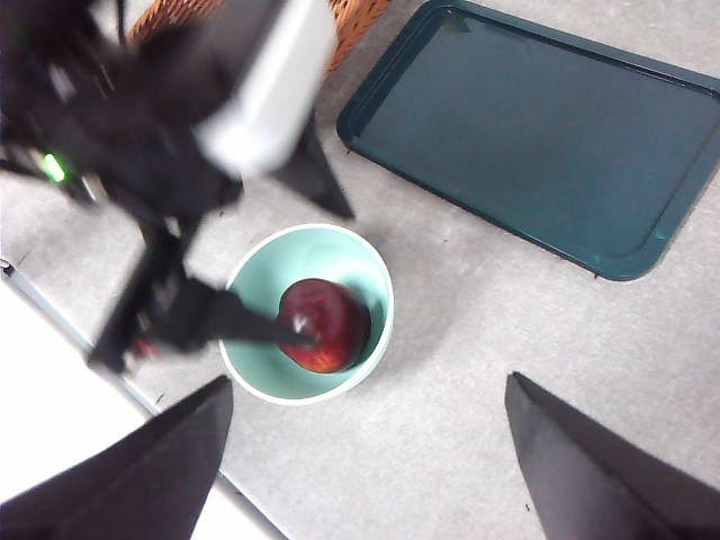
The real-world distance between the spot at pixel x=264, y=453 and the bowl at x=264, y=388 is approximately 7.7 centimeters.
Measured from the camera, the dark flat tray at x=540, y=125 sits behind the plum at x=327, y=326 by 6.7 centimeters.
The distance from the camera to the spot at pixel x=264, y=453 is 35.4 centimeters.
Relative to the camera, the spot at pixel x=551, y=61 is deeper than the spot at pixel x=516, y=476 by 9.0 centimeters.
